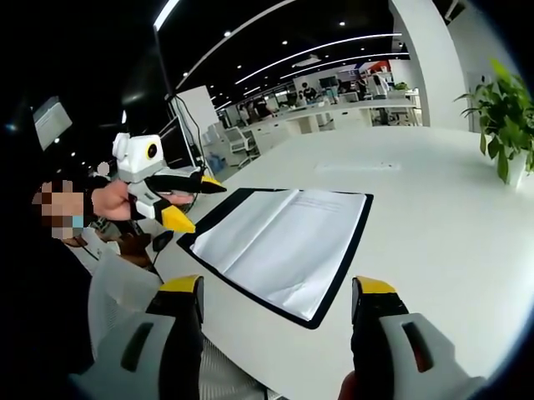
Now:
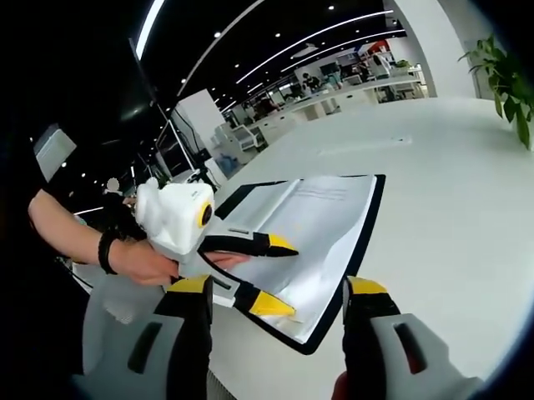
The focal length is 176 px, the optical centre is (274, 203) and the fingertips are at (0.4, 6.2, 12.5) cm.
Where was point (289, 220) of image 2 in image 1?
[291, 224]
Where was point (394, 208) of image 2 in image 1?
[379, 223]
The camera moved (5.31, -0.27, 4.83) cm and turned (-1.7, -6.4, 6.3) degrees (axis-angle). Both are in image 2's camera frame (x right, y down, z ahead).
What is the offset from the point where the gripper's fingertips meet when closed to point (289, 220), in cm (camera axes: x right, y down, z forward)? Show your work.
Match in image 1: (291, 224)
Lens distortion: small
Corrected for the turn = (291, 224) rotated by (1.7, 6.4, -6.3) degrees = (313, 216)
Shift in x = 313 - 289 = 24 px
Pixels from centre = 313 - 274 = 39 px
Depth = (focal length * move right - pixels from centre * move ahead) / shift = (176 * 5.31 - 39 * 4.83) / 24 = (934.56 - 188.37) / 24 = 746.19 / 24 = 31.1 cm
Right of the camera = (x - centre x) * depth / focal length = (289 - 274) * 31.1 / 176 = 2.7 cm
Down from the camera = (y - centre y) * depth / focal length = (220 - 203) * 31.1 / 176 = 3.0 cm
From the fingertips = (right, down, depth) - fingertips = (2.7, 3.0, 31.1) - (0.4, 6.2, 12.5) = (2.3, -3.2, 18.6) cm
Would closing now pinch that exact spot? no
